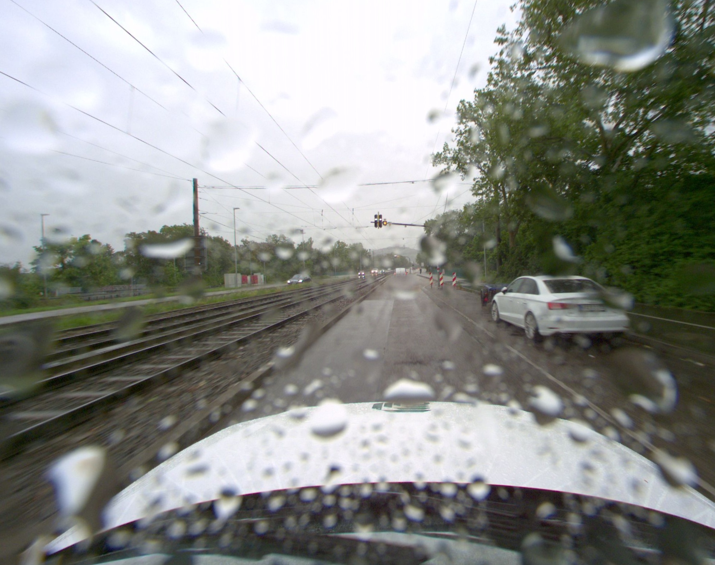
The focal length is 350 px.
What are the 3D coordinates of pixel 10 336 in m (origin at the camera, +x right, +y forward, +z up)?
(-8.47, 9.79, -1.28)

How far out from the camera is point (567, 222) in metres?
15.6

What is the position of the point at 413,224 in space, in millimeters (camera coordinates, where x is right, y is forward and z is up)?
(5164, 30981, 5128)

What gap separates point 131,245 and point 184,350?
189 feet

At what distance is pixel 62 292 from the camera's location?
40.3 metres

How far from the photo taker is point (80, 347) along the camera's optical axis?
313 inches

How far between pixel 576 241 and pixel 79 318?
21460 millimetres

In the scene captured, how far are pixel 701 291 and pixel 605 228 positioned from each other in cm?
564

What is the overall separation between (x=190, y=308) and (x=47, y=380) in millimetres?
11331

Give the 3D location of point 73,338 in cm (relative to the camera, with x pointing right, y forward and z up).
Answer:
(-688, 956, -134)

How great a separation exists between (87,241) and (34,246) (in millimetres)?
5203

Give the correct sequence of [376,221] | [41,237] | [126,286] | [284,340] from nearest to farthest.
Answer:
[284,340], [376,221], [41,237], [126,286]

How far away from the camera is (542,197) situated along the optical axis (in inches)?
815

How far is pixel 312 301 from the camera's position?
1890 cm

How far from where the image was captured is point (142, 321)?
42.2ft

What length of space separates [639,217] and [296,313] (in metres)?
13.5

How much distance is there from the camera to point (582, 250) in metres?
17.1

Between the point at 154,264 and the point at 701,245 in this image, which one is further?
the point at 154,264

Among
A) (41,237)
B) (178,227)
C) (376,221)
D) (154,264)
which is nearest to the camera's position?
(376,221)

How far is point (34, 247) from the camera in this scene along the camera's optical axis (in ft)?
138

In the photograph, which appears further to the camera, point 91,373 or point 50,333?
point 50,333

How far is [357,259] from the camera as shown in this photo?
31.3m

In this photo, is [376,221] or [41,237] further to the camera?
[41,237]
